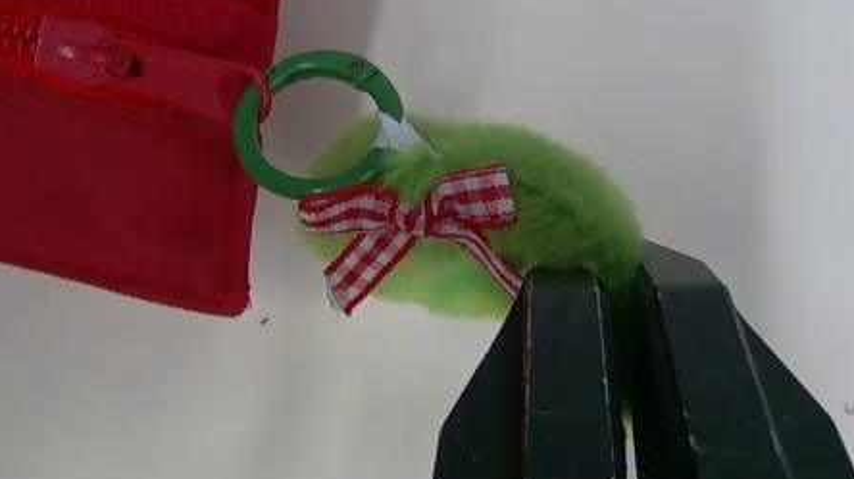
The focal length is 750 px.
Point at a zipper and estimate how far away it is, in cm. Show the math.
Position in the image: (14, 39)
Edge pixels: (72, 94), (92, 21)
Size in the image = √((92 − 72)² + (94 − 21)²) = 76 px
Actual size ≈ 1.2 cm
Depth = focal length × actual size ÷ size in the image = 750 × 1.2 ÷ 76 = 11.8 cm
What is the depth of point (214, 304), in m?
0.12
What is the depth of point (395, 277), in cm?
11.4
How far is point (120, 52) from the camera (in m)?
0.11
